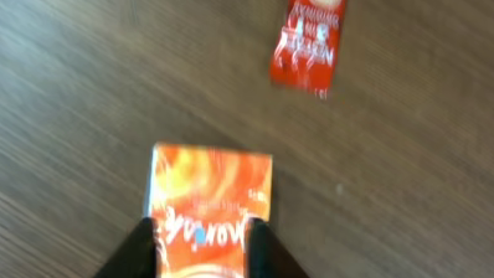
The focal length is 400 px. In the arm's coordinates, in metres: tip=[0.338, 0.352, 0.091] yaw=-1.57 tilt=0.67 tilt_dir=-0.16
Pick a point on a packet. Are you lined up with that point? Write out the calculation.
Packet: pixel (303, 58)
Going straight down, the gripper lands at: (180, 213)
Offset right in the image ≈ 0.064 m
Offset up in the image ≈ 0.076 m
Image right, in the arm's axes = (cos(yaw), sin(yaw)) = (cos(-1.57), sin(-1.57)) = (0.001, -1.000)
Image up, in the arm's axes = (-sin(yaw), cos(yaw)) = (1.000, 0.001)
Move = offset right × image right + offset up × image up = 0.064 × (0.001, -1.000) + 0.076 × (1.000, 0.001) = (0.076, -0.064) m
Target = tip + move = (0.338, 0.352) + (0.076, -0.064) = (0.414, 0.288) m
Length of the move = √(0.076² + (-0.064)²) = 0.099 m
Lined up (within 0.02 m)? 0.099 ≥ 0.02, so no
